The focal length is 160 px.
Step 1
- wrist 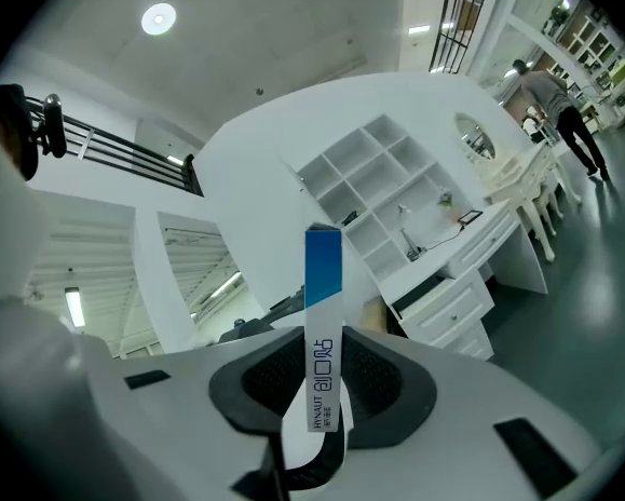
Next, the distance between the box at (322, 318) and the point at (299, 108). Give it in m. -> Roughly 2.20 meters
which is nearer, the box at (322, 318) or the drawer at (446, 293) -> The box
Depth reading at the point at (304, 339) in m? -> Roughly 0.10 meters
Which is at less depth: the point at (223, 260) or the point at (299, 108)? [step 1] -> The point at (299, 108)
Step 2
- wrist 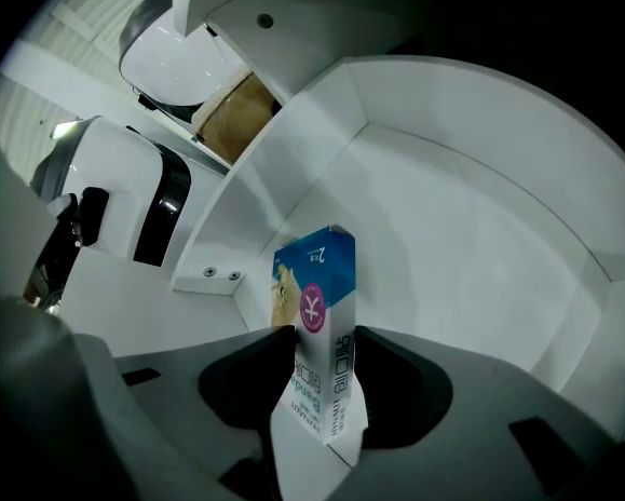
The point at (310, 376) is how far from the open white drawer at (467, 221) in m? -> Roughly 0.15 meters
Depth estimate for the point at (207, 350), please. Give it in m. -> Roughly 0.06 meters
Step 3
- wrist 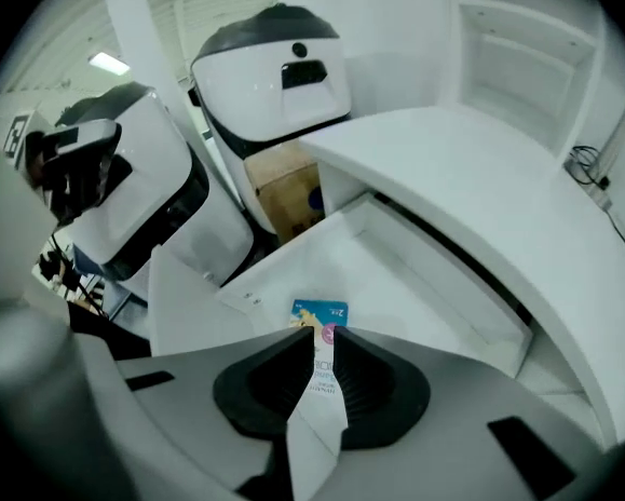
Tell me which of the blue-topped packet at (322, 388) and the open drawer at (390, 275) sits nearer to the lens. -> The blue-topped packet
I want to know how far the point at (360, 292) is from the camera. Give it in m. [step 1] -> Roughly 1.36 meters
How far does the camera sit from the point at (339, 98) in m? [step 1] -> Roughly 1.38 meters
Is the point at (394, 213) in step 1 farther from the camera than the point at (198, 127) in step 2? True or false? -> True
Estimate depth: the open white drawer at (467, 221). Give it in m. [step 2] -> Roughly 0.09 meters
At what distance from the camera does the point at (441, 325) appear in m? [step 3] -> Roughly 0.20 meters
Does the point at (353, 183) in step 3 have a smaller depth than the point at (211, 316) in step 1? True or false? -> True
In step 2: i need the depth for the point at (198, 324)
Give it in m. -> Roughly 0.14 meters
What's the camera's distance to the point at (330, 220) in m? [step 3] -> Roughly 0.25 meters
